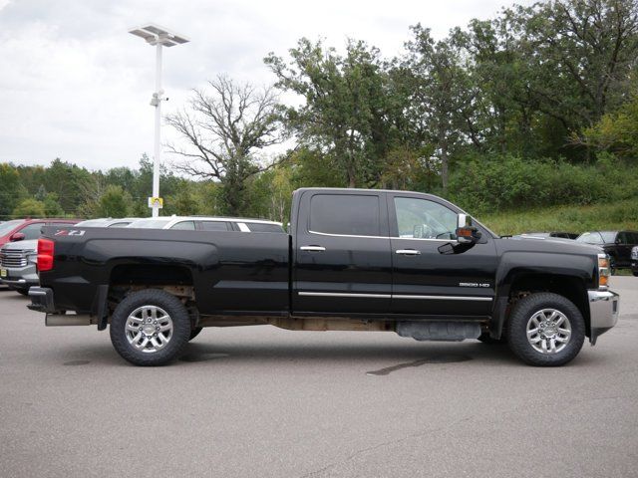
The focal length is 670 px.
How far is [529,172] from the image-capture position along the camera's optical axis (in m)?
43.8

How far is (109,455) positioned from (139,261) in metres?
3.36

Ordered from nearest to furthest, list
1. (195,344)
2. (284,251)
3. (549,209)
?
(284,251), (195,344), (549,209)

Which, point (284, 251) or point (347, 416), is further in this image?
point (284, 251)

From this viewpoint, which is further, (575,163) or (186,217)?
(575,163)

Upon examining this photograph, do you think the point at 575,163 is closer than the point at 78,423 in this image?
No

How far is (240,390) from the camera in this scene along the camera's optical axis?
6.48m

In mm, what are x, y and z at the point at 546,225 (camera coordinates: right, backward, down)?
(12856, -38094, -760)

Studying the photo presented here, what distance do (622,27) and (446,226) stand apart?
4217 cm

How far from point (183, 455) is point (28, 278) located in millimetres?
11520

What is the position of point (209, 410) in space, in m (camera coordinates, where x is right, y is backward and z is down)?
(-0.93, -5.72, 1.46)

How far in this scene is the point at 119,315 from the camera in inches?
298

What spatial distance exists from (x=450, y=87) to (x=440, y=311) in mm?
46214

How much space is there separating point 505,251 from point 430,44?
1818 inches

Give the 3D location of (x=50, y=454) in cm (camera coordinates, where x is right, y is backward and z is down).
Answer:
(-182, -458, 147)

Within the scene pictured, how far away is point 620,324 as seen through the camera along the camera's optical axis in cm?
1159

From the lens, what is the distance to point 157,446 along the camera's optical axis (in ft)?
15.6

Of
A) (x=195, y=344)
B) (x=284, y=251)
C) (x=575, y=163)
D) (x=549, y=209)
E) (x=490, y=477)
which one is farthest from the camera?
(x=575, y=163)

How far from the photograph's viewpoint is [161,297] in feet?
25.2

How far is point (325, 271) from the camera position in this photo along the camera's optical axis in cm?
762

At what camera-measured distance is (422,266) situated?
7.66 meters

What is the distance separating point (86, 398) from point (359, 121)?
48499 millimetres

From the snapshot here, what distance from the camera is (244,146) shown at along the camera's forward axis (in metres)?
53.0
